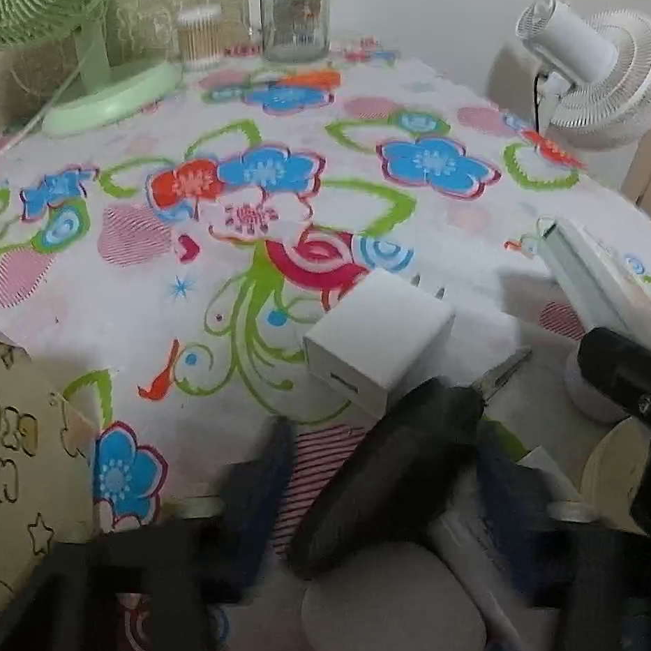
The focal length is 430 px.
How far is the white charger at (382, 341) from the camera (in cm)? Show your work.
Actual size ≈ 3.8 cm
Edges: (336, 305), (417, 368)
Apparent size = √((417 - 336)² + (368 - 305)²) = 103 px
Distance from the camera = focal length · actual size / apparent size = 430 · 3.8 / 103 = 15.9 cm
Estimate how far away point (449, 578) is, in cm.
10.5
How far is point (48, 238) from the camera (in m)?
0.21
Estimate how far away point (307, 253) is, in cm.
21.1
